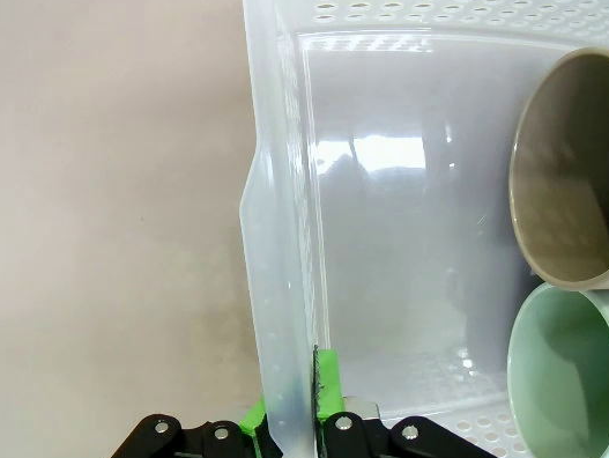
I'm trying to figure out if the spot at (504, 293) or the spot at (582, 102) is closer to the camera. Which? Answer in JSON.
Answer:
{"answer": "spot at (582, 102)"}
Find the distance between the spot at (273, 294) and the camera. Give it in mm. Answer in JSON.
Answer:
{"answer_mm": 105}
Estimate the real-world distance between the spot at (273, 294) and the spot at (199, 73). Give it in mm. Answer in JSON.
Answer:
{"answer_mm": 110}
